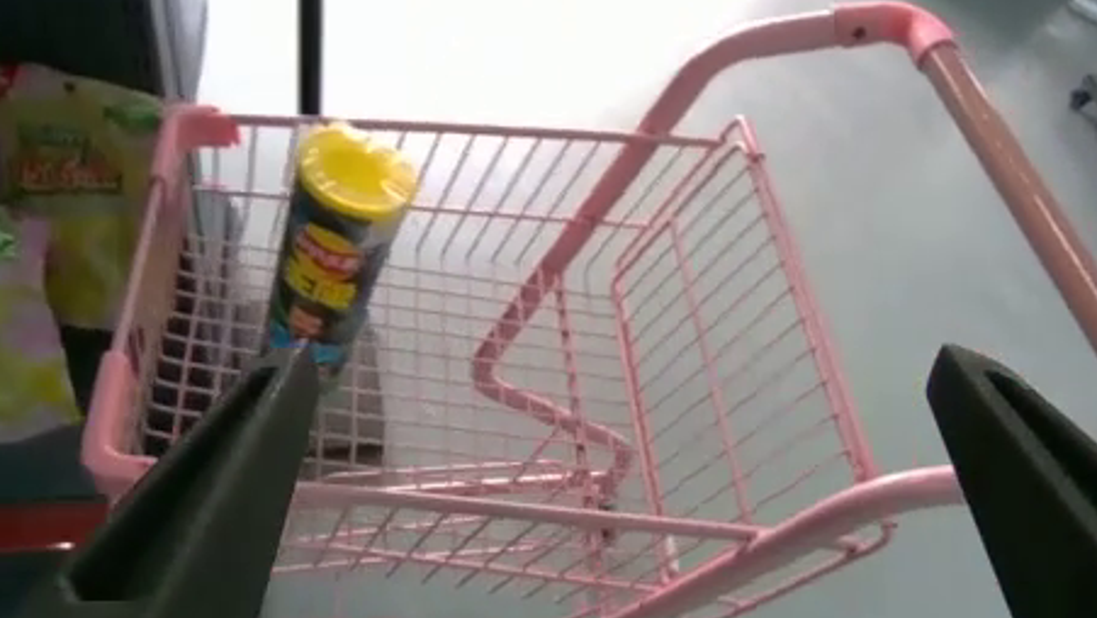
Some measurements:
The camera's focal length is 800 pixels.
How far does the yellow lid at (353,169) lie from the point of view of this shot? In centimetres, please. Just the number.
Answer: 46
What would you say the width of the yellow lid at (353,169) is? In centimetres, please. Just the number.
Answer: 7
